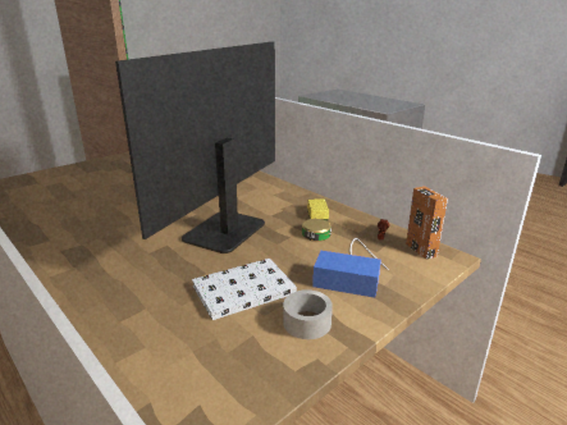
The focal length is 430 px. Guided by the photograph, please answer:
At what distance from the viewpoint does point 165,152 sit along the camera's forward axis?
0.98 meters

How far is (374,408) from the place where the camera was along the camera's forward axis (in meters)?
1.58

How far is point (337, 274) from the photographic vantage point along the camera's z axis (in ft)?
3.27

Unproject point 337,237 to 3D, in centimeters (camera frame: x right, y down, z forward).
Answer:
(15.7, 7.3, 125.3)

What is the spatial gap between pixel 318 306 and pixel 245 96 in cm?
63.4

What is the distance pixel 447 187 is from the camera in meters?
1.42

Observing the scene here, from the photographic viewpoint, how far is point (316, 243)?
3.999 ft

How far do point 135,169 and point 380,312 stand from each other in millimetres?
611

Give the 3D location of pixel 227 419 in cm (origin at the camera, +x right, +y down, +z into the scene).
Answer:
(-9.1, 33.5, 70.4)

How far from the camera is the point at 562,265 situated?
2450 mm

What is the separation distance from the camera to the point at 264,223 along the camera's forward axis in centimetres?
131.6

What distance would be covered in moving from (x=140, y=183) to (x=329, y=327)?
0.50 meters

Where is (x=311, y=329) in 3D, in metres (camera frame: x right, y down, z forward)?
(0.056, 0.233, 0.859)

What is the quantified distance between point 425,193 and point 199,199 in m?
0.59

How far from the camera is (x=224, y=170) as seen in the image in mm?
1160

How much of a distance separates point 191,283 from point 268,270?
0.615 ft

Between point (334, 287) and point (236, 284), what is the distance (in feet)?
0.76

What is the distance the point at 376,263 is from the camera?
1021 mm
